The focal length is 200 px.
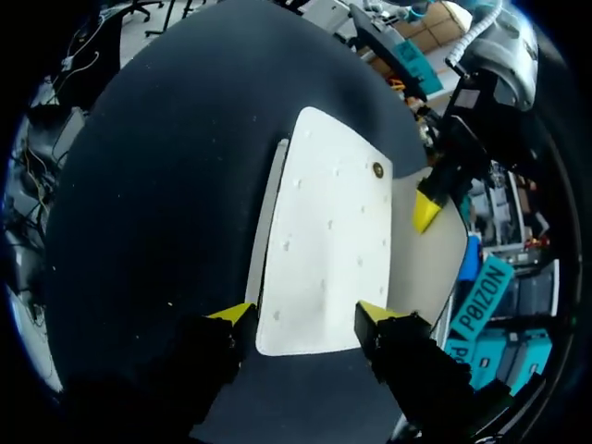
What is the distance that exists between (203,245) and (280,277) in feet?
0.237

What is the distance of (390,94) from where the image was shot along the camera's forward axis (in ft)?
1.451

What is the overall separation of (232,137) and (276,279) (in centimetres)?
13.7

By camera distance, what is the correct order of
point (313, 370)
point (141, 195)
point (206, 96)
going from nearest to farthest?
1. point (141, 195)
2. point (206, 96)
3. point (313, 370)

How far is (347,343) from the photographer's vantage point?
5.56 inches

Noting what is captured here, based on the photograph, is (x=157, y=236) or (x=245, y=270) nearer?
(x=157, y=236)

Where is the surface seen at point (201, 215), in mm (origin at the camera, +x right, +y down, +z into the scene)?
(-85, -11, 142)

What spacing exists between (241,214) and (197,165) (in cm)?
5.9

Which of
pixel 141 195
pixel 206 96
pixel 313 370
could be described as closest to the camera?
pixel 141 195

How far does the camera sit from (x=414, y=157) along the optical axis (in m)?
0.447

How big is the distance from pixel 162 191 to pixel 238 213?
69 millimetres

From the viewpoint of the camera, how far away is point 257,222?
172 mm

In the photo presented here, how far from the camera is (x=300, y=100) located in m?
0.219

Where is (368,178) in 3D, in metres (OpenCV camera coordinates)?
(0.061, -0.050, 0.180)

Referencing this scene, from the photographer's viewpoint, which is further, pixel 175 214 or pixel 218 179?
pixel 218 179

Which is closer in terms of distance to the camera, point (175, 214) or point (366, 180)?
point (175, 214)

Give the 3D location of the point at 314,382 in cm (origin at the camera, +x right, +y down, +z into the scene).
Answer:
(1.1, 18.4, 18.4)

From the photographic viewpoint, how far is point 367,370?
242 millimetres

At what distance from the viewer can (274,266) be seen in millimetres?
117

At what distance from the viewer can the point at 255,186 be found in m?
0.174

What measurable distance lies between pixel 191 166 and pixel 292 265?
0.118 m

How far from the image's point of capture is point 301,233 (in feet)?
0.423

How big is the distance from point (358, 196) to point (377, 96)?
382 millimetres
